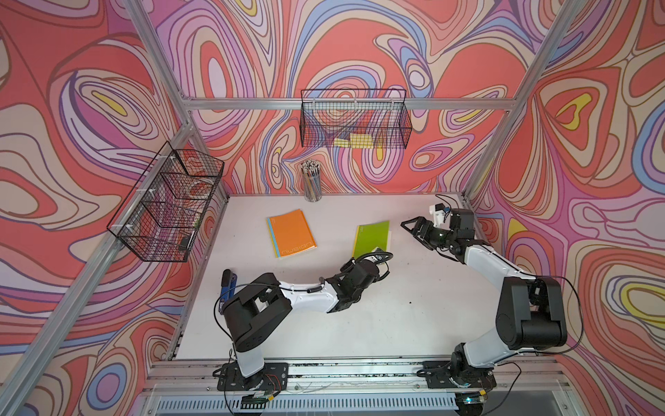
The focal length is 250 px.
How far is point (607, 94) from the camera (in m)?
0.622
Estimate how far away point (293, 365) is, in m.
0.780
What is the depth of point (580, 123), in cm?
69.0
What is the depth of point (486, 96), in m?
0.911
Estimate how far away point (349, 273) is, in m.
0.688
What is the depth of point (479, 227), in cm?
116.4
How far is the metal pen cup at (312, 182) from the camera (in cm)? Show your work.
Endpoints: (310, 160), (314, 203)
Physical span ≈ 20.2 cm
Span in pixels = √((314 - 310)² + (203 - 160)²) = 43 px
Distance from the camera = focal length × physical span / span in pixels = 250 × 20.2 / 43 = 117.4 cm
